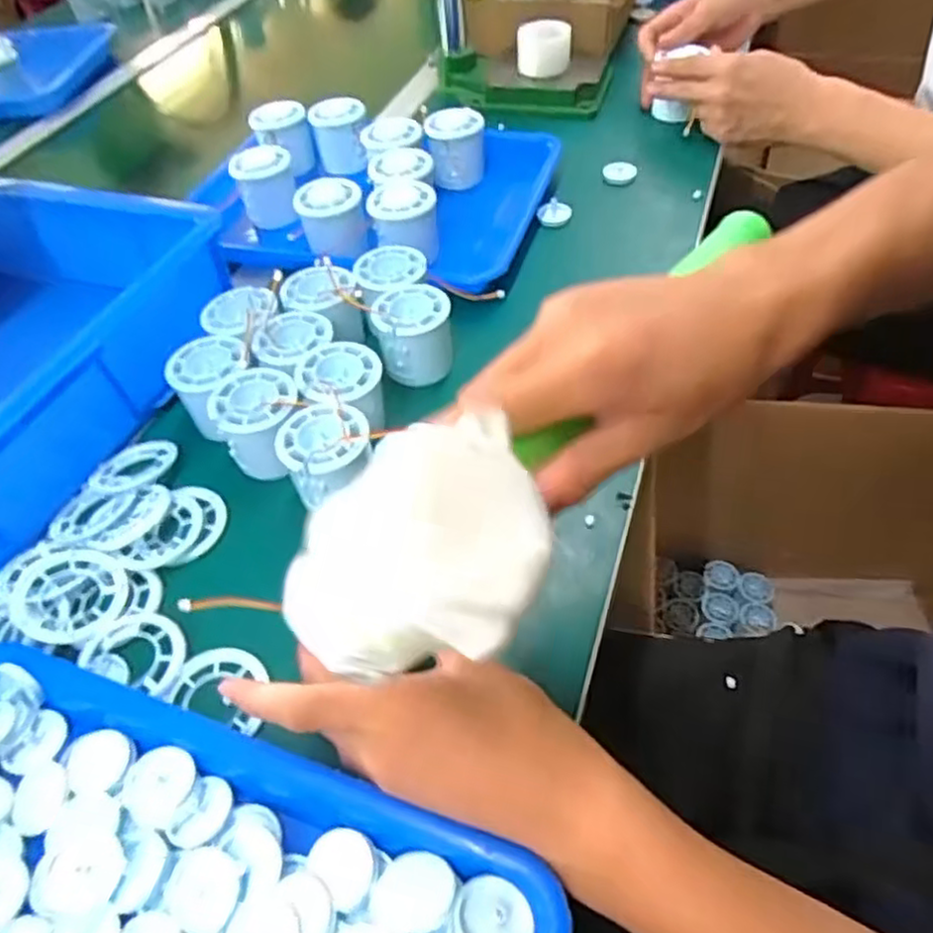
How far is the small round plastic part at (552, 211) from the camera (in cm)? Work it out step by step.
Edge pixels: (536, 212), (572, 212)
True size: about 3.3 cm
Size in the image = 572 - 536 = 36 px
Focal length: about 700 px
Distance = focal length * true size / size in the image = 700 * 3.3 / 36 = 64.2 cm
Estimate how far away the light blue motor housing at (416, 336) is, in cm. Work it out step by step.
Edge pixels: (414, 284), (414, 388)
True size: about 7.7 cm
Size in the image = 388 - 284 = 104 px
Distance = focal length * true size / size in the image = 700 * 7.7 / 104 = 51.8 cm
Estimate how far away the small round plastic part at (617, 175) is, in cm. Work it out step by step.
Edge pixels: (602, 174), (637, 174)
True size: about 3.5 cm
Size in the image = 637 - 602 = 35 px
Distance = focal length * true size / size in the image = 700 * 3.5 / 35 = 70.0 cm
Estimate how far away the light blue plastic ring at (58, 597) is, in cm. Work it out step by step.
Edge pixels: (8, 598), (128, 597)
True size: about 7.0 cm
Size in the image = sqrt((128 - 8)^2 + (598 - 597)^2) = 120 px
Distance = focal length * true size / size in the image = 700 * 7.0 / 120 = 40.8 cm
